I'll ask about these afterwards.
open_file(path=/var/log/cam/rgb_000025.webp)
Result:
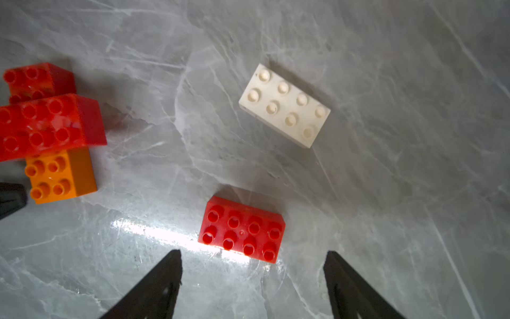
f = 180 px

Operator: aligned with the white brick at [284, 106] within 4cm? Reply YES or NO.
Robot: NO.
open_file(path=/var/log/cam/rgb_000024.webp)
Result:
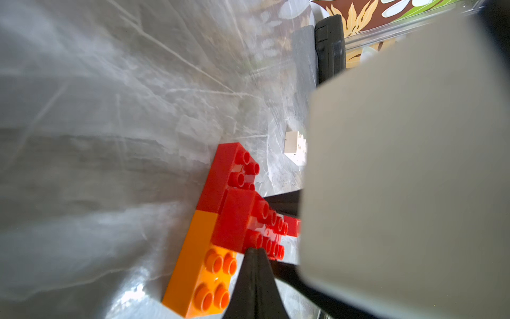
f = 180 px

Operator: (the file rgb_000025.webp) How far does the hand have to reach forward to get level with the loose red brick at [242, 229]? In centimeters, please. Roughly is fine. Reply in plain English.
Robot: Moving straight along its axis, the tool tip reaches the level of the loose red brick at [242, 229] after 4cm.
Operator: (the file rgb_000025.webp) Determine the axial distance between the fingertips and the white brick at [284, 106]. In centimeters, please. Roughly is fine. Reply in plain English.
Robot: The forward distance from the fingertips along the approach axis to the white brick at [284, 106] is 7cm.
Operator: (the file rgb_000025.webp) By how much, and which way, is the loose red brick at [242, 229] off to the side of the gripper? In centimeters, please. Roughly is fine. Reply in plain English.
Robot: The left/right displacement of the loose red brick at [242, 229] relative to the tool tip is 1cm to the left.
